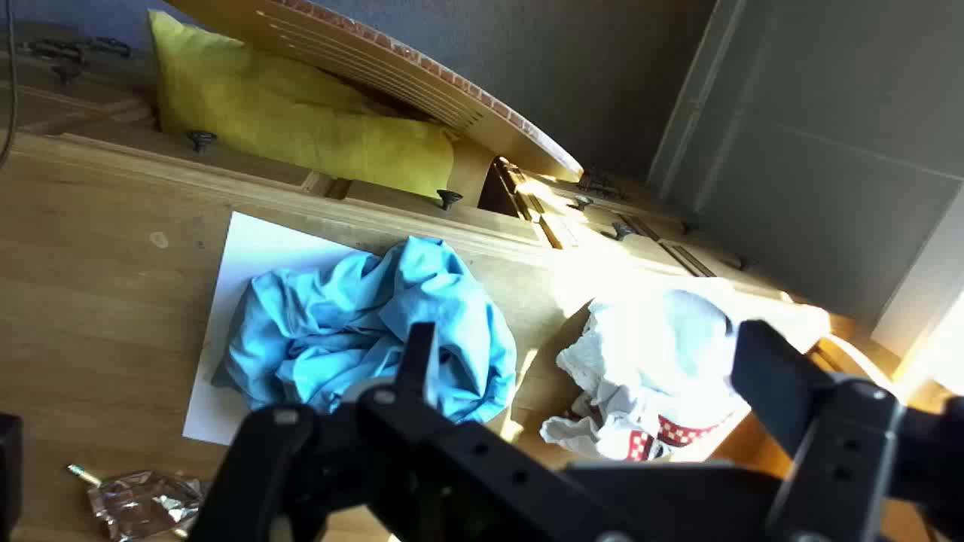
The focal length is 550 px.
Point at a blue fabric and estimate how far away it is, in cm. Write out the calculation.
Pixel: (361, 324)
Opposite edges: (234, 316), (511, 334)
Size in pixels = √((511 − 234)² + (334 − 316)²) = 278 px
Physical size ≈ 25.4 cm
Distance from the camera = focal length × physical size ÷ size in pixels = 550 × 25.4 ÷ 278 = 50.3 cm
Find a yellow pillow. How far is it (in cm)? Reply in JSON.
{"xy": [293, 113], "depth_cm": 76.8}
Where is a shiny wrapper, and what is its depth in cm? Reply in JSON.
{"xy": [142, 500], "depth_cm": 64.2}
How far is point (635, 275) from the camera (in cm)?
61.0
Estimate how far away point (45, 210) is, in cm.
51.3
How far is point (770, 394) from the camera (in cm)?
13.9
